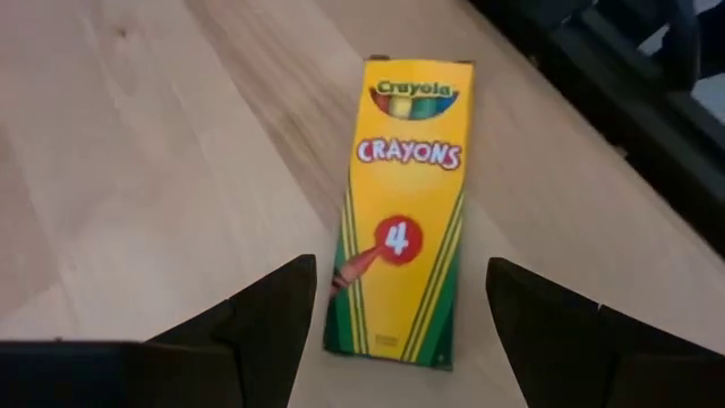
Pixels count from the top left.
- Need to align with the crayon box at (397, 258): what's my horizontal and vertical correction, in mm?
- 1 mm left and 3 mm up, roughly.
